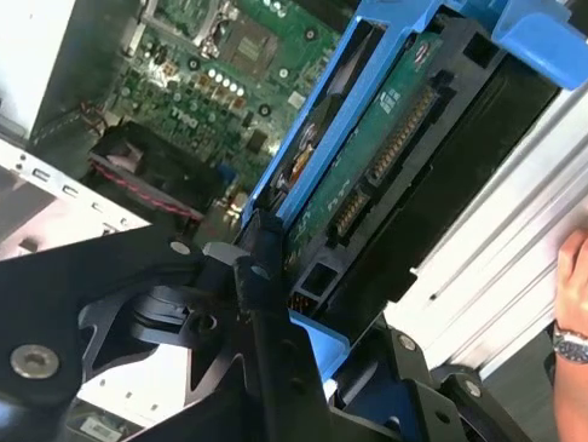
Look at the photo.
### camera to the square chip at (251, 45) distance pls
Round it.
42cm

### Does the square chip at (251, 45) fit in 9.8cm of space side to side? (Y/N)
Y

